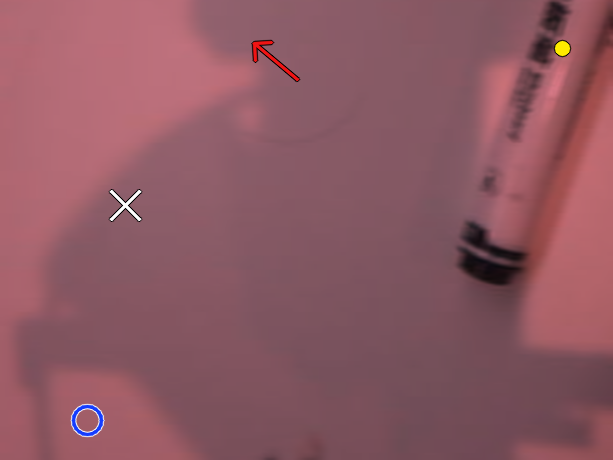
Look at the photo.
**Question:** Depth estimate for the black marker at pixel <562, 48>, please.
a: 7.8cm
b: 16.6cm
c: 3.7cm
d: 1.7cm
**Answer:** b

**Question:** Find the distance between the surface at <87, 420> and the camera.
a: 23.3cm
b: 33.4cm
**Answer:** a

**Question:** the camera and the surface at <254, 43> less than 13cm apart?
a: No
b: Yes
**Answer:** a

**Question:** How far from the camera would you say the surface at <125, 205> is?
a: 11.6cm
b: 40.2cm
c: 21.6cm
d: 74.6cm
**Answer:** c

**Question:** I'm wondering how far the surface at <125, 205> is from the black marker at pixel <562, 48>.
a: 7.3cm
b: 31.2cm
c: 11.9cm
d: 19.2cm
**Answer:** c

